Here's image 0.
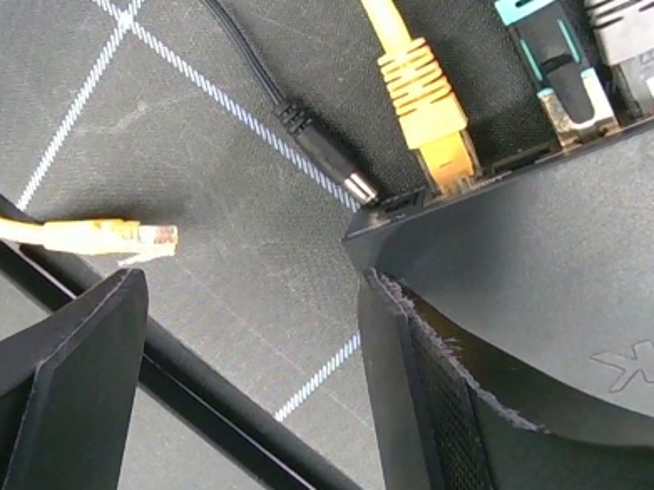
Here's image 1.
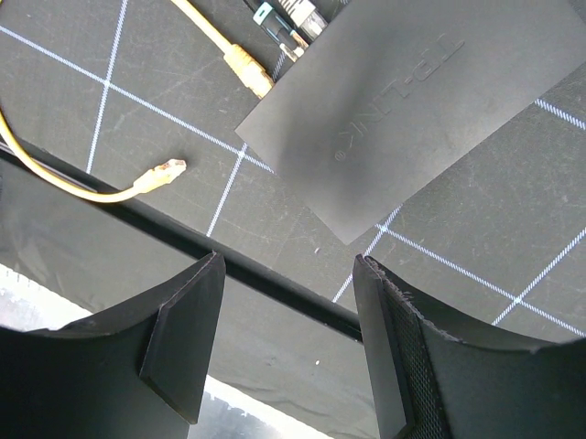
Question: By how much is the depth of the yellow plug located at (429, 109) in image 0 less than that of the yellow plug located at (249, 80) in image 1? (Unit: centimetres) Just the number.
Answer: 6.2

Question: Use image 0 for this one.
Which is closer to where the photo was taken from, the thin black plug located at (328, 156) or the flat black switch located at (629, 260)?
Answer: flat black switch

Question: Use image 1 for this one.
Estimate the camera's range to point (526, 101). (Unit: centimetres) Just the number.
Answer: 17.5

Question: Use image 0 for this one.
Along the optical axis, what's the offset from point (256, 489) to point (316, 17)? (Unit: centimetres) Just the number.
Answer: -6.0

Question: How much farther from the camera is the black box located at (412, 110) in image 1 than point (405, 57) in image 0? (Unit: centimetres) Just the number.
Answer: 4.4

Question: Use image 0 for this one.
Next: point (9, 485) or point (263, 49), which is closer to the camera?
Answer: point (9, 485)

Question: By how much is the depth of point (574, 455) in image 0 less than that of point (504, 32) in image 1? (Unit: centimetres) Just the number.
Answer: 11.4

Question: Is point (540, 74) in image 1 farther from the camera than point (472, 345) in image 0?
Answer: yes

